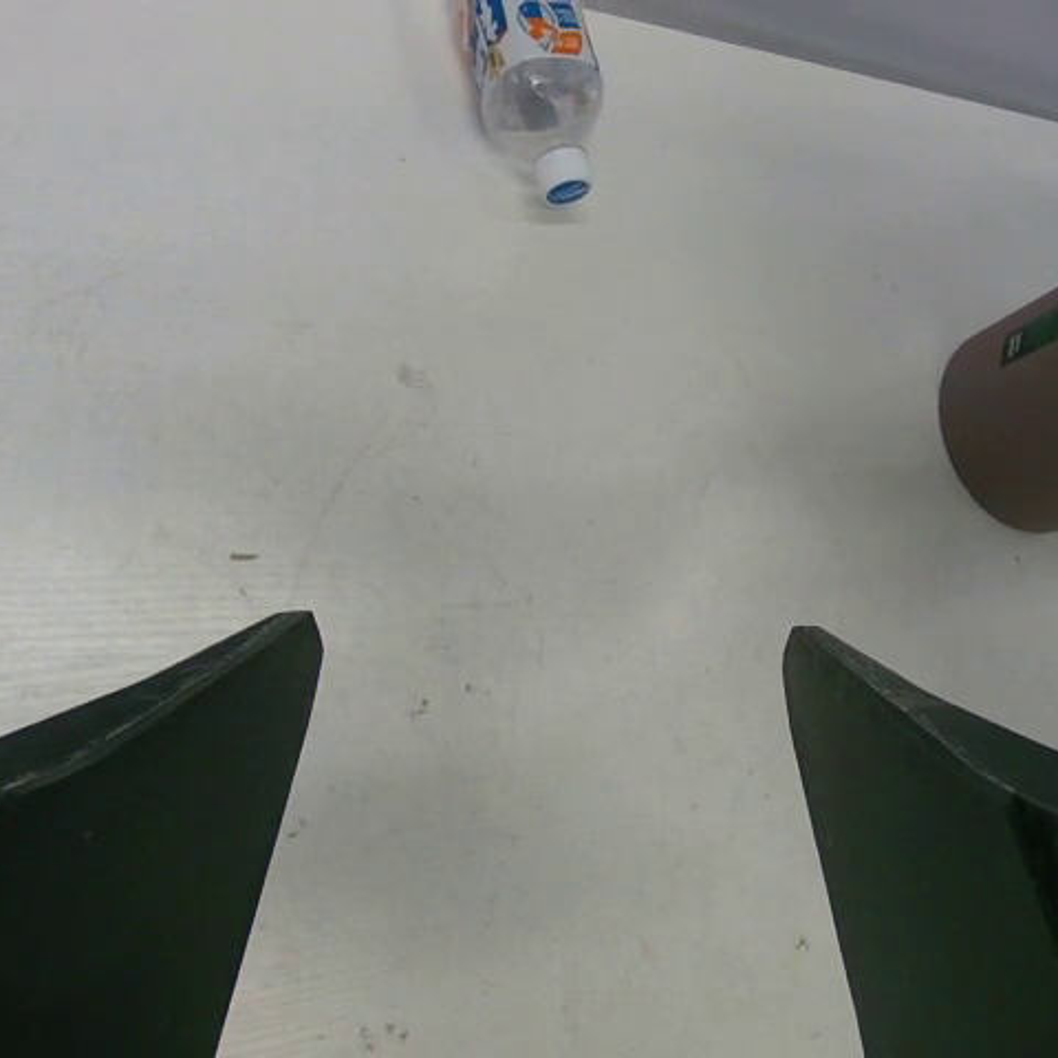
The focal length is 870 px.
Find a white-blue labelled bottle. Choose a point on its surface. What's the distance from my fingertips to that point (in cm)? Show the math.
Where the fingertips would meet: at (548, 639), depth ~ 14.9 cm
White-blue labelled bottle: at (532, 62), depth ~ 45.8 cm
Ahead = object depth - fingertip depth = 45.8 - 14.9 = 30.9 cm
Right of the fingertips ~ -1.9 cm
Down from the fingertips ~ -27.1 cm
Distance = sqrt(ahead**2 + right**2 + down**2) = sqrt(30.9**2 + (-1.9)**2 + (-27.1)**2) = 41.1 cm
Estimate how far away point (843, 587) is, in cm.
55.5
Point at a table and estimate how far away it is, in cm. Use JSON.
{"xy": [186, 353], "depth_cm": 42.1}
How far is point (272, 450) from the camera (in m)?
0.429
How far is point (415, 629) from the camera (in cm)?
44.1
